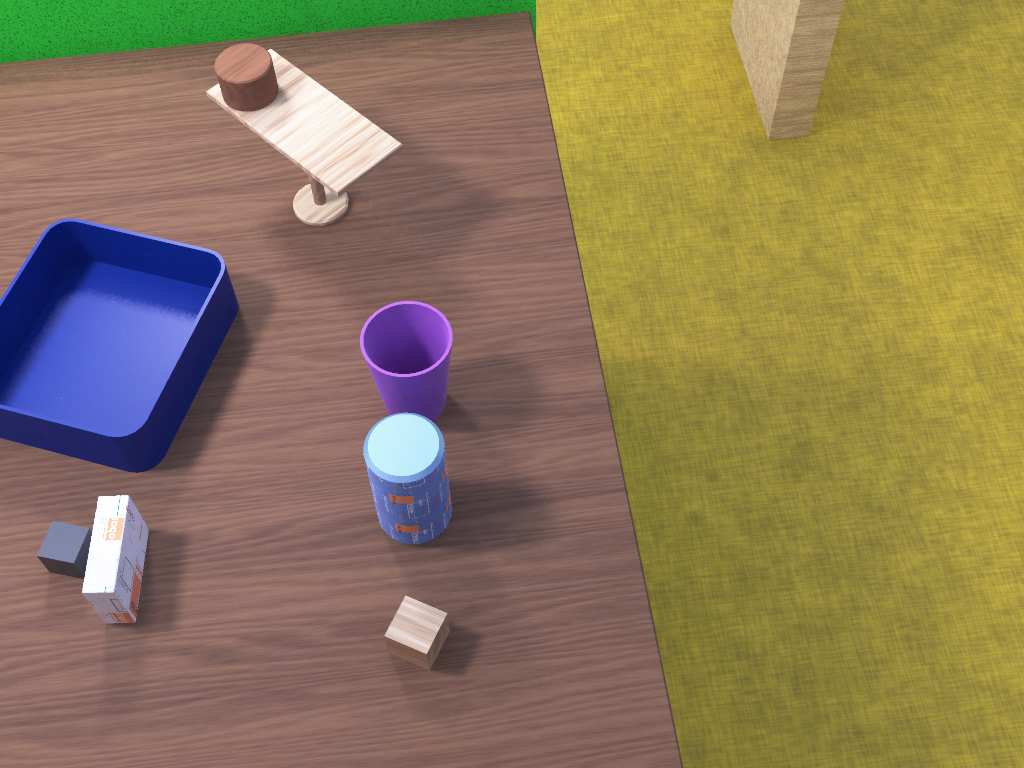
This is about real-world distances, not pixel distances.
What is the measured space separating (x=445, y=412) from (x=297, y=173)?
34.5 cm

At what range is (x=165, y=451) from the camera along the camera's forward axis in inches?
44.97

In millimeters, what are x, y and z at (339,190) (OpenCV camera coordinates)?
(-159, -179, 1145)

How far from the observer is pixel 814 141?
2412 millimetres

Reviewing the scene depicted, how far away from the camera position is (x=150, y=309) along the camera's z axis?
123.1 cm

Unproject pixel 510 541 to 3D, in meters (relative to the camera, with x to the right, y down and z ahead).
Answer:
(-0.001, 0.139, 1.093)

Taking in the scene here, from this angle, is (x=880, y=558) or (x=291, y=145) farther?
(x=880, y=558)

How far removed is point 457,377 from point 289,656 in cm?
30.8

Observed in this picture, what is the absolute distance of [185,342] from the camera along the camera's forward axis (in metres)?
1.134

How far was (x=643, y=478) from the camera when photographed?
79.34 inches

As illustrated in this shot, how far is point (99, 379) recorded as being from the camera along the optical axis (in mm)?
1187

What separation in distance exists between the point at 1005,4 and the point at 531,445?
198.6 centimetres

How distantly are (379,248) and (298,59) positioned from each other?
11.79 inches

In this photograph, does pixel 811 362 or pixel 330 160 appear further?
pixel 811 362

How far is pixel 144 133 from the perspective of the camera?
1.365 metres

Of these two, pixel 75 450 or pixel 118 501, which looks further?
pixel 75 450

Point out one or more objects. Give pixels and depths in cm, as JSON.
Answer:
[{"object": "cup", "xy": [409, 351], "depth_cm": 115.5}]

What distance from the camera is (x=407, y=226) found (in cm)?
128.9
